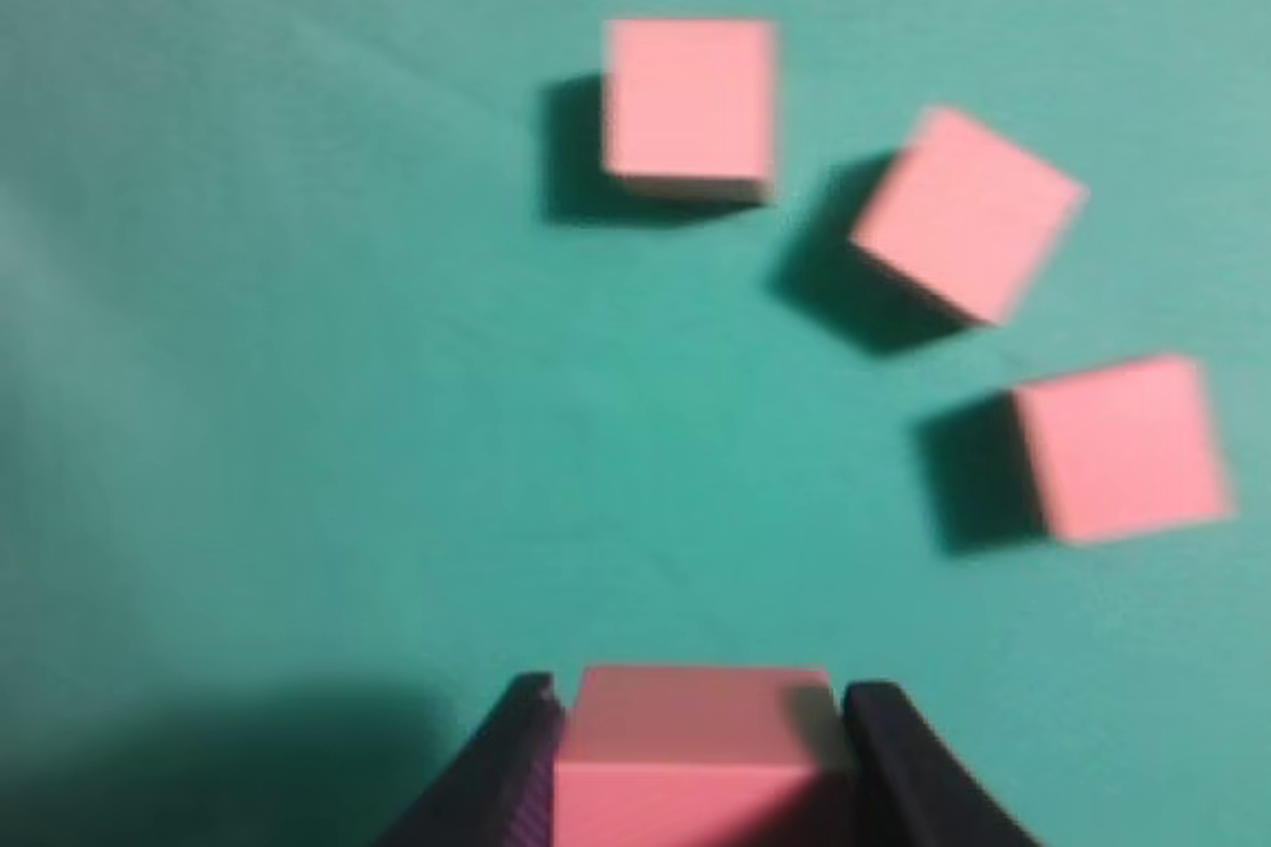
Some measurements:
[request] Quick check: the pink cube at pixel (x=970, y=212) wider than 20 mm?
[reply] Yep
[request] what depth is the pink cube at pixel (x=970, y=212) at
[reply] 20.1 cm
